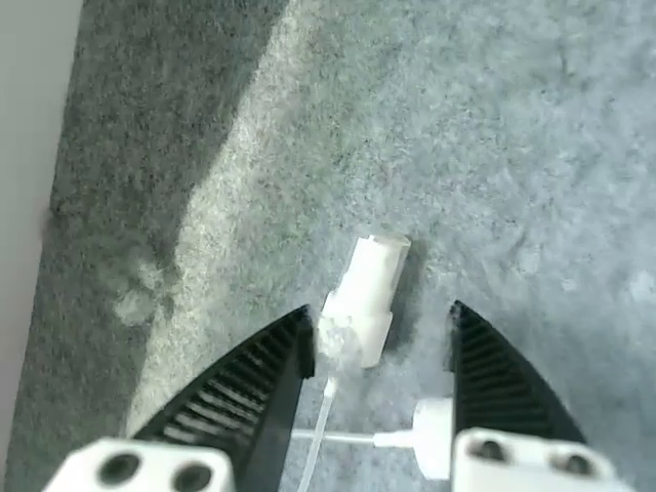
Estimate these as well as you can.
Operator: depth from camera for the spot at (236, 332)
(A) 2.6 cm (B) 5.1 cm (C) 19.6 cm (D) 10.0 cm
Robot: (C) 19.6 cm
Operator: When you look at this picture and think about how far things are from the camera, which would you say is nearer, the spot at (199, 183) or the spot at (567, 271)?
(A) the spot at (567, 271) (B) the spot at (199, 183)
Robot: (A) the spot at (567, 271)
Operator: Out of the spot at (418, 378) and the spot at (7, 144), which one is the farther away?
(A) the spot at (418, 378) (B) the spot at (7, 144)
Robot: (B) the spot at (7, 144)
